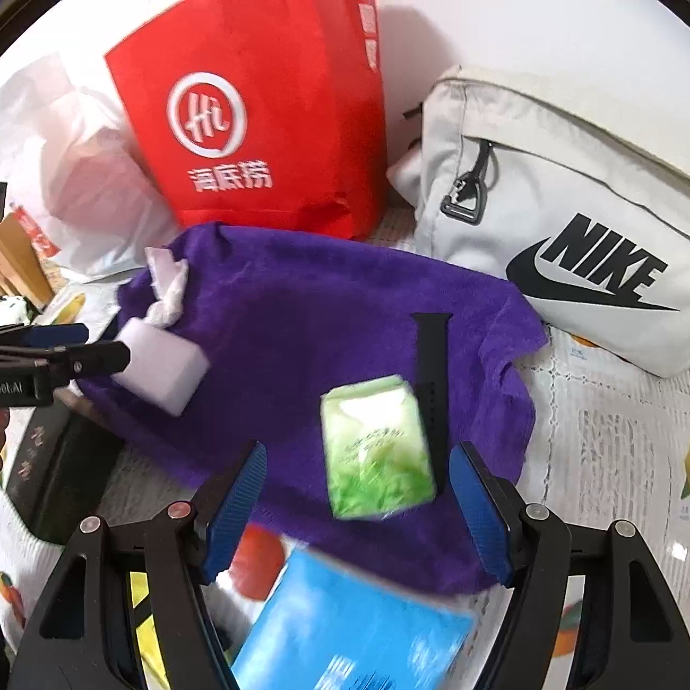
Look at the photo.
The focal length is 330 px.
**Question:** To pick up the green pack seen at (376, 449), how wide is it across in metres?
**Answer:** 0.056

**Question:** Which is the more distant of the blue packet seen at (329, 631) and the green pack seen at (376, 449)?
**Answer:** green pack

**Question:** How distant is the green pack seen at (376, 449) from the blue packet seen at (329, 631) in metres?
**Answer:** 0.099

